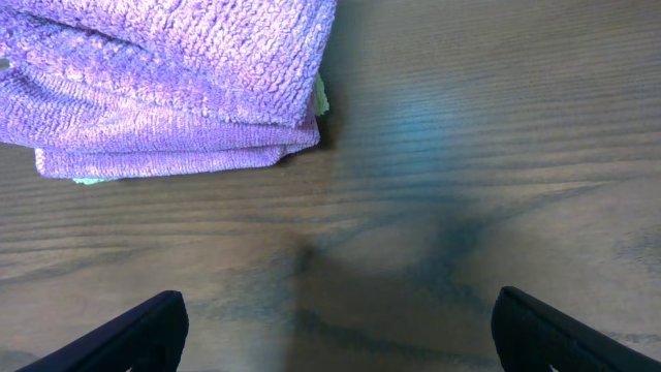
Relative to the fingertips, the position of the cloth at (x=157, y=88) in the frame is higher.
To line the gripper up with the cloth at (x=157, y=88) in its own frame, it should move 7.0 centimeters to the left and 4.9 centimeters up.
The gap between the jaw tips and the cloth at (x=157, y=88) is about 10.9 centimeters.
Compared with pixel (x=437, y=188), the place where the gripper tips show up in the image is lower.
